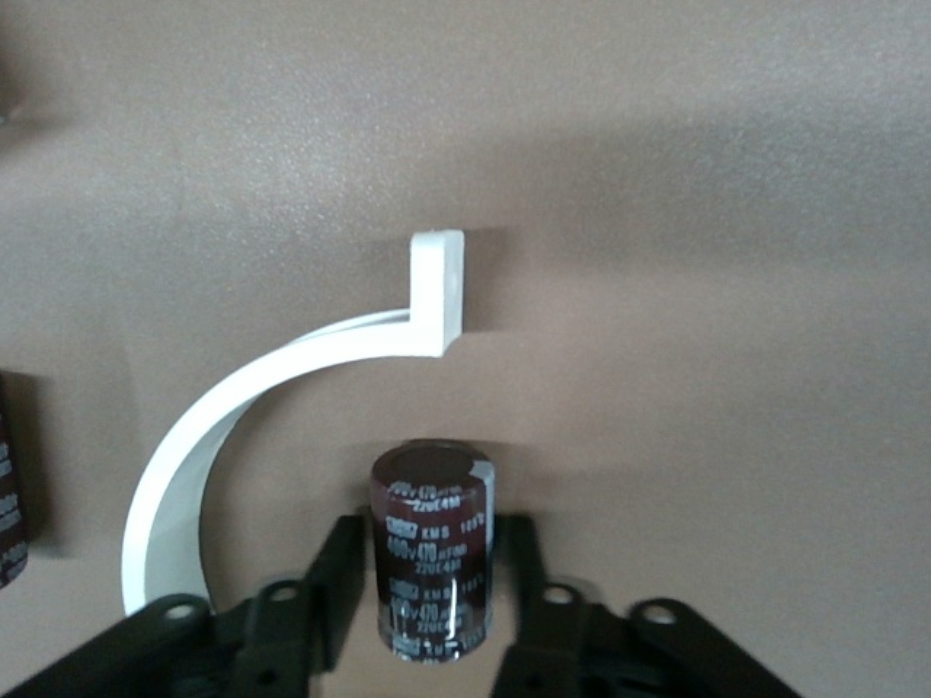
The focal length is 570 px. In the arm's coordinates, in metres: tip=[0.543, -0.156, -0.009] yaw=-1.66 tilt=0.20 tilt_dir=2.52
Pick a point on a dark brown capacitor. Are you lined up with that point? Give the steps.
Dark brown capacitor: at (432, 550)
Spot straight below the gripper: (434, 568)
Gap right in the picture ≈ 0.006 m
Gap up in the picture ≈ 0.026 m
Picture right, in the arm's axes = (cos(yaw), sin(yaw)) = (cos(-1.66), sin(-1.66)) = (-0.089, -0.996)
Picture up, in the arm's axes = (-sin(yaw), cos(yaw)) = (0.996, -0.089)
Move = gap right × picture right + gap up × picture up = 0.006 × (-0.089, -0.996) + 0.026 × (0.996, -0.089) = (0.025, -0.008) m
Target = tip + move = (0.543, -0.156) + (0.025, -0.008) = (0.568, -0.164) m
Distance to move = √(0.025² + (-0.008)²) = 0.026 m
Lined up (within 0.02 m)? 0.026 ≥ 0.02, so no
